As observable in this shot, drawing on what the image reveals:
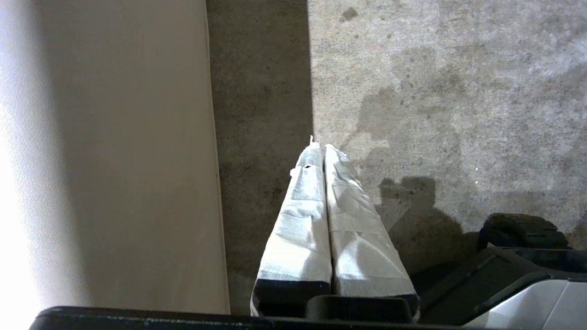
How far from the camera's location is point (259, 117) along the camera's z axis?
0.521 metres

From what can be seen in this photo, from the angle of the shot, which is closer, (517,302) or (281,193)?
(517,302)

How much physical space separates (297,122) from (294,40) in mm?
138

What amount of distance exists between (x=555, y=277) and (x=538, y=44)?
0.395 m

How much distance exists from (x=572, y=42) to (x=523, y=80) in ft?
0.291

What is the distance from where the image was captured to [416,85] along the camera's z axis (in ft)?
1.638

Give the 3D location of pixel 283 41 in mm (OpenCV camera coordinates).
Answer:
(-19, -218, 501)

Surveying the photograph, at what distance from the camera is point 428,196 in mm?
525

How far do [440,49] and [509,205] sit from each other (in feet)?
0.974

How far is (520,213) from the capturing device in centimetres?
52.0

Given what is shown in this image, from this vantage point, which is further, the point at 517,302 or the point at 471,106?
the point at 471,106

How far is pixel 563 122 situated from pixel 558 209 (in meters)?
0.150

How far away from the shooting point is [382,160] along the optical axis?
1.708 feet

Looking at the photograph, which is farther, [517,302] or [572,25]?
[572,25]

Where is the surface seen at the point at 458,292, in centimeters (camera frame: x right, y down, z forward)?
(18.5, 13.7, 33.3)

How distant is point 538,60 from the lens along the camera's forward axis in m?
0.482

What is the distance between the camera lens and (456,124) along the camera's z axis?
50.4 centimetres

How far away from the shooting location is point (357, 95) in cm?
50.7

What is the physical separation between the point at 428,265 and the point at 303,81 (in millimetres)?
401

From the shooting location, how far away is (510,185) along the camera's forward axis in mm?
514

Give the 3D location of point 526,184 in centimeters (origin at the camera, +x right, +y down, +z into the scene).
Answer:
(40.4, 2.3, 51.2)
